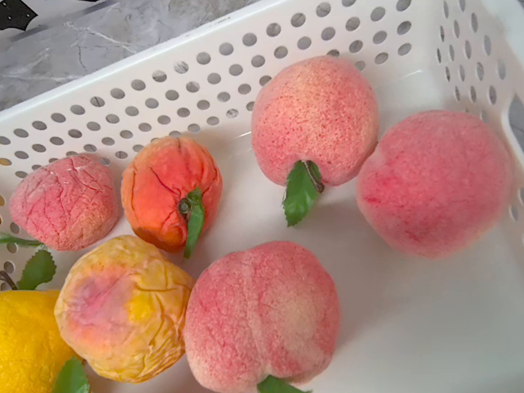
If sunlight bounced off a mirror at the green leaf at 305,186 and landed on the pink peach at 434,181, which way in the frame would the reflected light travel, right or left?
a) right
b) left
a
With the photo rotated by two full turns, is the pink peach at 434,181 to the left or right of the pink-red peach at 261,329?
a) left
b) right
b
